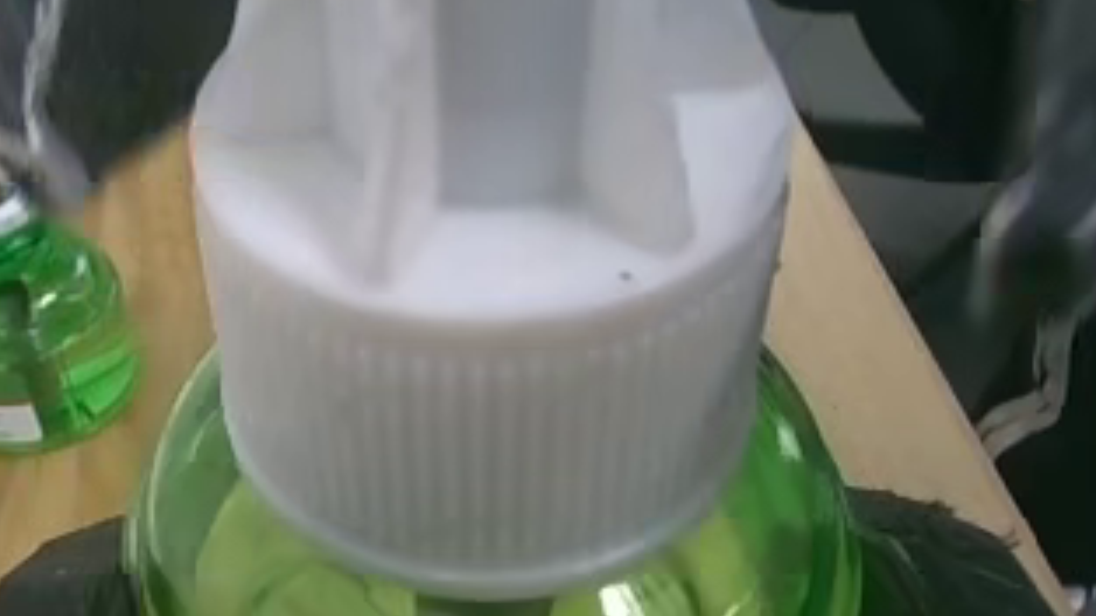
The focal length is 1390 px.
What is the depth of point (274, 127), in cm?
6.2
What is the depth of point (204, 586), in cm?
7.6
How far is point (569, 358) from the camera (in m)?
0.058
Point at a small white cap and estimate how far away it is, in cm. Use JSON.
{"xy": [491, 127], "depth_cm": 5.8}
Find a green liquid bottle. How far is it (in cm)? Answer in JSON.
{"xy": [26, 341], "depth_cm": 28.0}
